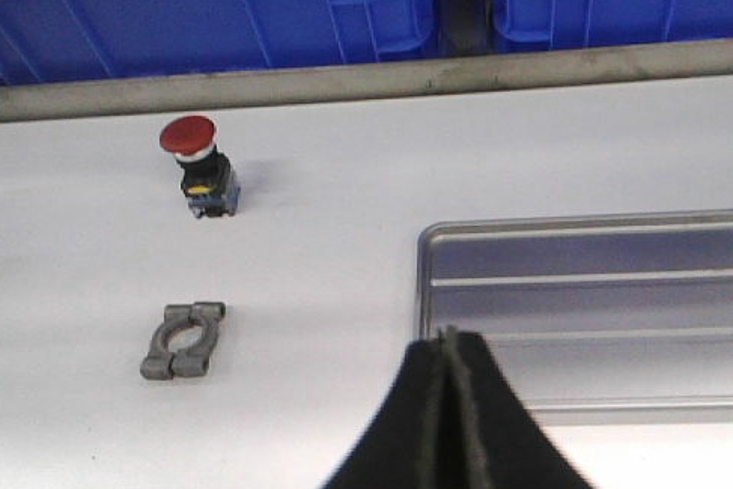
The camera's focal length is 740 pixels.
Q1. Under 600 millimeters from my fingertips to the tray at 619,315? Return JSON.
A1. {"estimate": true}

